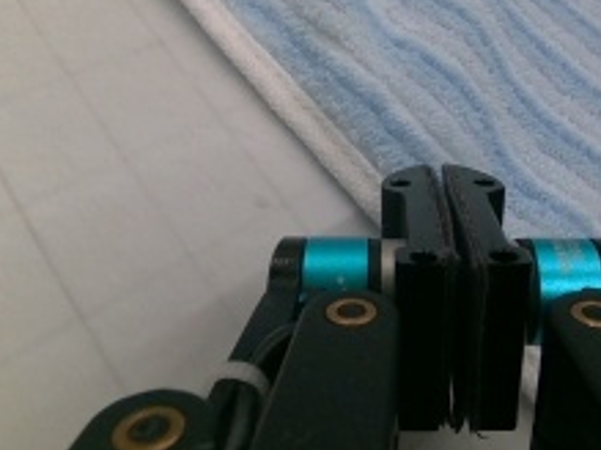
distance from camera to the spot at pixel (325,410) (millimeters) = 57
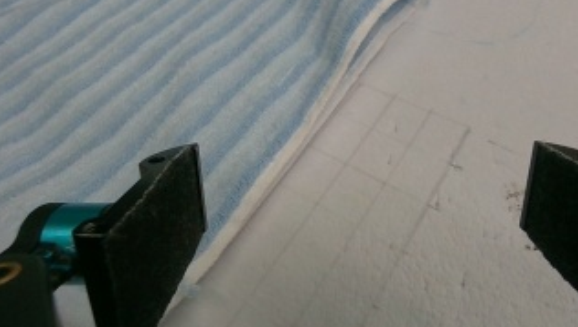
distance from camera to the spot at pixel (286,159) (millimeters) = 180
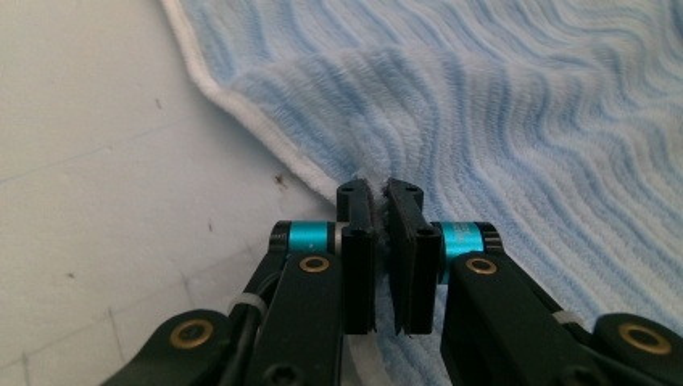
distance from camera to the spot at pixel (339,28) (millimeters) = 157
